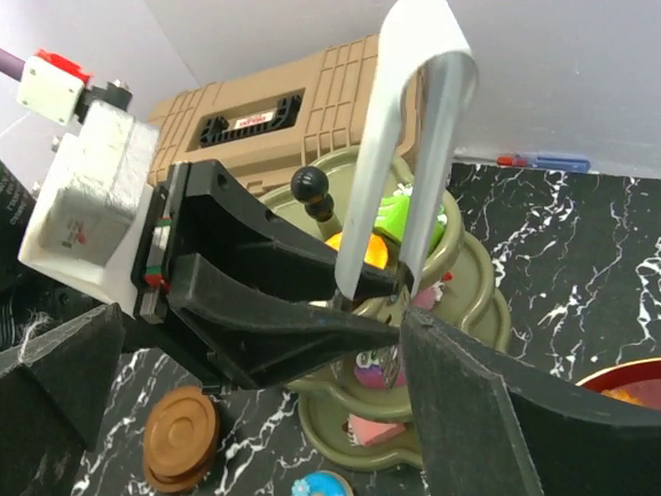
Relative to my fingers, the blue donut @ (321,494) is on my right.
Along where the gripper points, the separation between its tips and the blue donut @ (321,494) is 6.1 centimetres.
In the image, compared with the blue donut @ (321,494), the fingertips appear higher.
